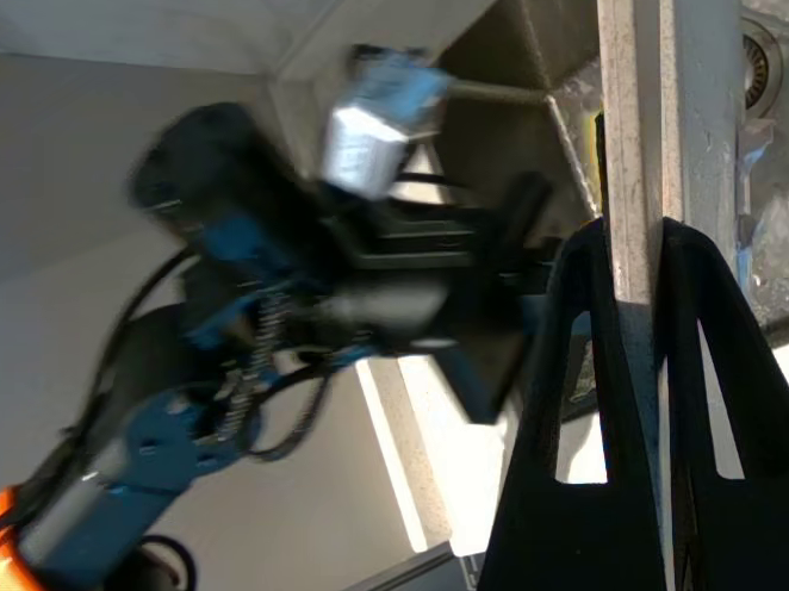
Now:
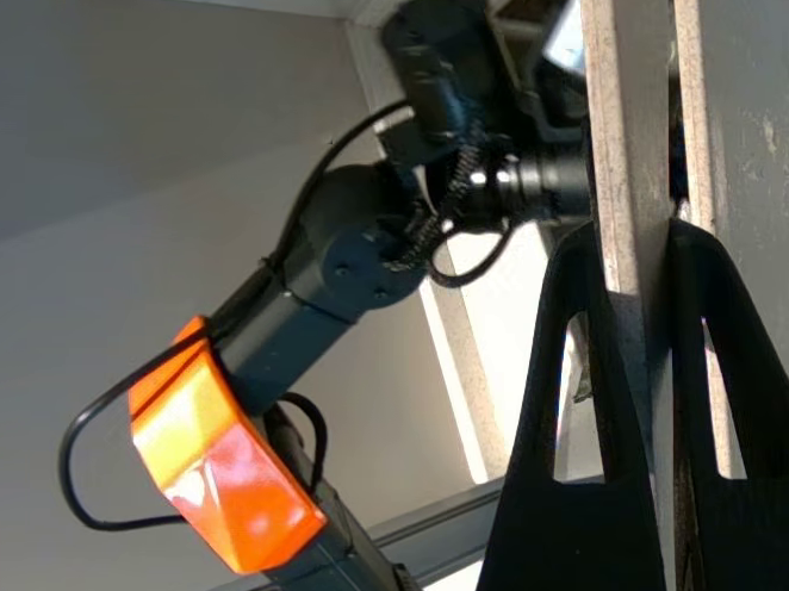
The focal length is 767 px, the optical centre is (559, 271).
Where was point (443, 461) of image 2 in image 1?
[382, 533]
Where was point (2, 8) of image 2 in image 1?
out of view
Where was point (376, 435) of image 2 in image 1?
[307, 510]
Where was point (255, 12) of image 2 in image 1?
[171, 72]
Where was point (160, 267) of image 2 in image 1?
[68, 344]
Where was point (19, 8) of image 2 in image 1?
out of view
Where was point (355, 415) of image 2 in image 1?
[285, 489]
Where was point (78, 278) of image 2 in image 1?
out of view
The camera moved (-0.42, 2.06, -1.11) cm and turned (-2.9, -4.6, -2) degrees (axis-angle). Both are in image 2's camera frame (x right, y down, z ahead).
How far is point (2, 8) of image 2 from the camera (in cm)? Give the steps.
Same point in image 1: out of view, so can't triangulate
Estimated depth: about 73.4 cm
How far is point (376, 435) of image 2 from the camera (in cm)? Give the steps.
Same point in image 1: (307, 510)
Lens distortion: small
Corrected for the turn = (307, 510) rotated by (2.9, 4.6, 2) degrees = (369, 456)
Shift in y = 456 - 435 = 21 px
Pixels from centre = 456 - 271 = 185 px
Depth = (focal length * move down - pixels from centre * move ahead) / shift = (767 * 2.06 - 185 * (-1.11)) / 21 = (1580.02 - (-205.35)) / 21 = 1785.37 / 21 = 85.0 cm
